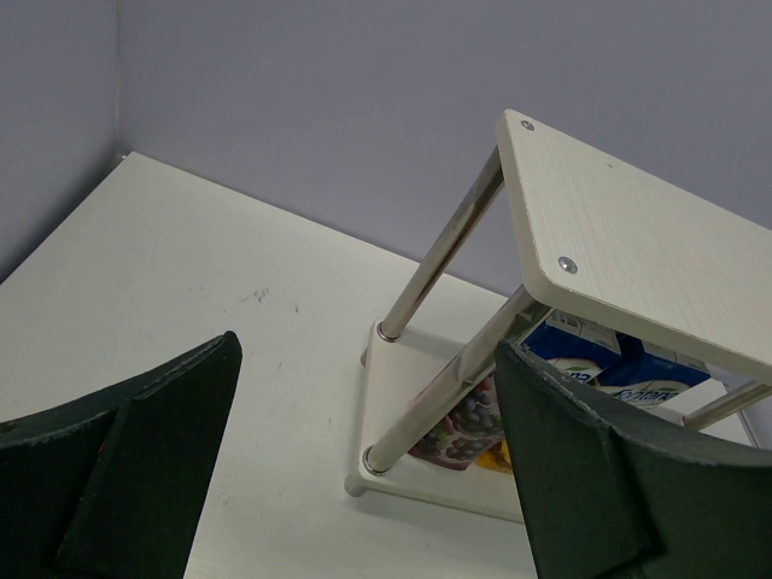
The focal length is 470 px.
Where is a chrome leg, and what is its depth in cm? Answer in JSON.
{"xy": [521, 313], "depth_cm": 28.1}
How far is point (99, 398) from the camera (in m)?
0.09
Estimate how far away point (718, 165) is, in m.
0.61
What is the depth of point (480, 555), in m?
0.50
